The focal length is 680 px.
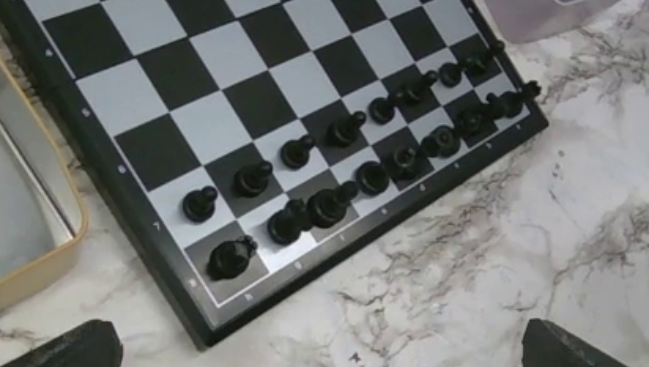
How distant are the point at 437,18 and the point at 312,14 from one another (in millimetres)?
91

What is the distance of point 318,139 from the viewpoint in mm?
382

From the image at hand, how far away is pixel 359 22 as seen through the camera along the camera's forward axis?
0.423m

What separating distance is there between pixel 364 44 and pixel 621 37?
0.865ft

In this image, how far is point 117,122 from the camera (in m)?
0.338

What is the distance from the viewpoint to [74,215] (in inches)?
12.78

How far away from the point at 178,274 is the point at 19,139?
9.6 cm

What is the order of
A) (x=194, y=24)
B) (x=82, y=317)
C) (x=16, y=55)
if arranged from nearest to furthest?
(x=82, y=317), (x=16, y=55), (x=194, y=24)

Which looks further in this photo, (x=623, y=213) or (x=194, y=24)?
(x=623, y=213)

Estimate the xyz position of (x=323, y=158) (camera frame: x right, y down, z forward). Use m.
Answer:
(0.000, -0.013, 0.380)

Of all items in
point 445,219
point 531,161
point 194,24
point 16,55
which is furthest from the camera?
point 531,161

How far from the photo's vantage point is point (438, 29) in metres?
0.450

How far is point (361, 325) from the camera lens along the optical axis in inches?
14.69

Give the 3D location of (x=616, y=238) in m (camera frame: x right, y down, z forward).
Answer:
(0.211, 0.040, 0.481)

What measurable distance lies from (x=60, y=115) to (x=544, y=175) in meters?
0.312

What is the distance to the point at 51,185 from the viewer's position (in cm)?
32.5

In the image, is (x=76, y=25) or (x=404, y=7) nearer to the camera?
(x=76, y=25)

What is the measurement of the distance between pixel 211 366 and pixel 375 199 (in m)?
0.128

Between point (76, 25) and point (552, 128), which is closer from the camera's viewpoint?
point (76, 25)

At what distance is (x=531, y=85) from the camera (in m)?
0.432

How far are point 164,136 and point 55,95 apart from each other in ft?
0.173

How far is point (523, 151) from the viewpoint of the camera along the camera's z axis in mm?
470

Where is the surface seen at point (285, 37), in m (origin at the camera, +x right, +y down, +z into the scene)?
(-0.021, -0.082, 0.396)
